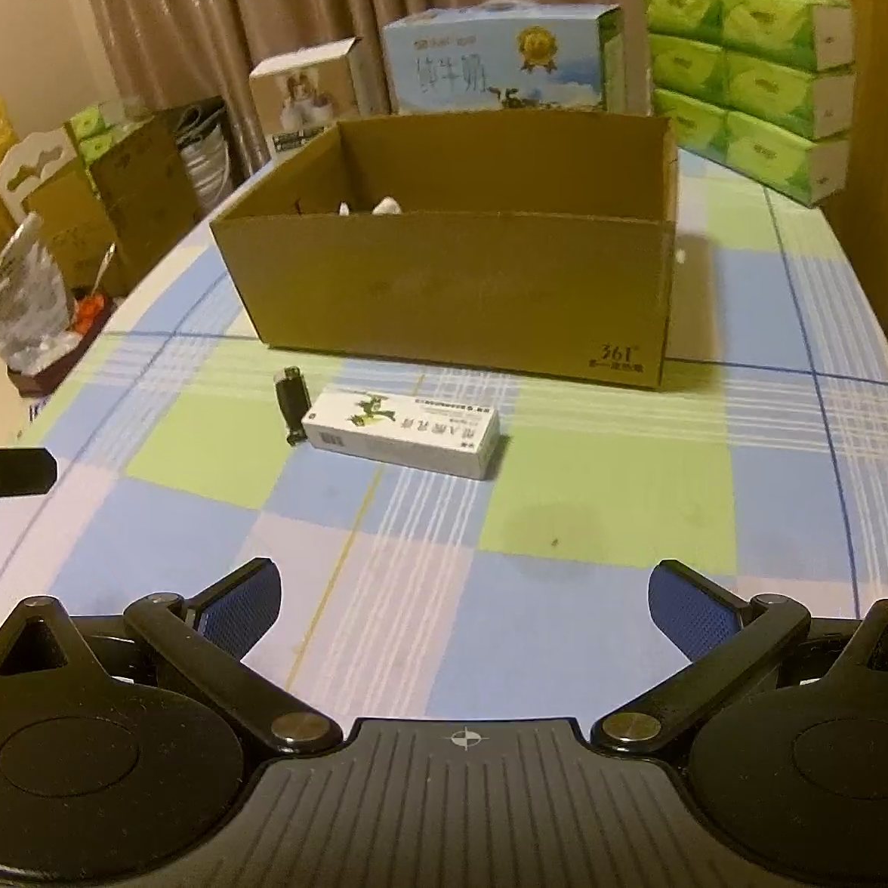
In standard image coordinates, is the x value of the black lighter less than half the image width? yes
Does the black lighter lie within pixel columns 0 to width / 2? yes
